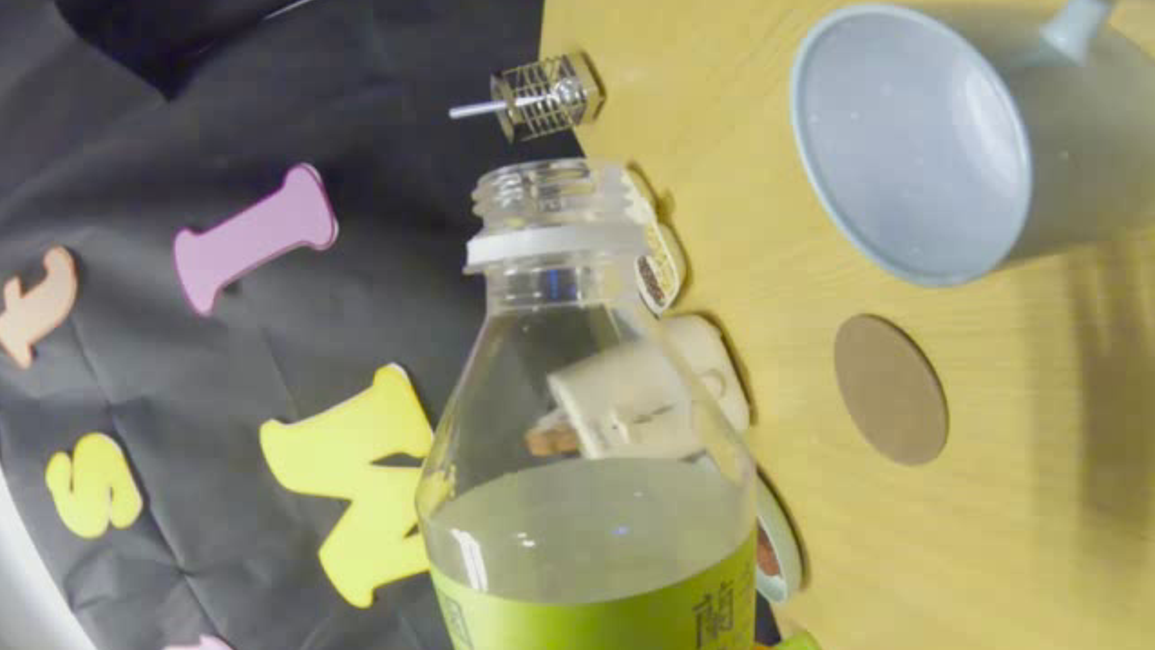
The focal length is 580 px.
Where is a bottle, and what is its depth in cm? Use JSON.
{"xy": [583, 493], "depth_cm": 7.9}
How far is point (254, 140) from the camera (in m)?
0.68
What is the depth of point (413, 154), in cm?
70.8
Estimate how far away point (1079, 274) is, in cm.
15.1
